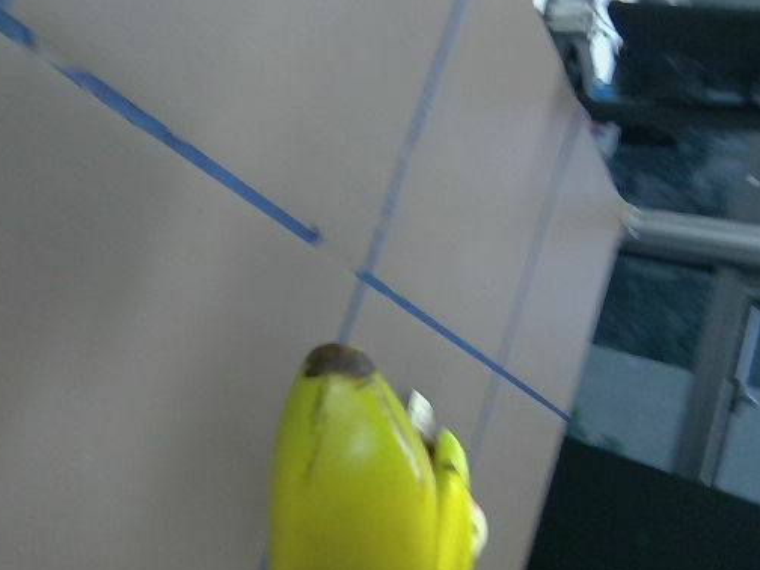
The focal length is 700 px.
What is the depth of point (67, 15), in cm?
36.5
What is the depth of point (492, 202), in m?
0.84
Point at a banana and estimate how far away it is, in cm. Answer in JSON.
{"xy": [353, 481], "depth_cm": 12.3}
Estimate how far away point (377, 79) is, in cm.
60.0
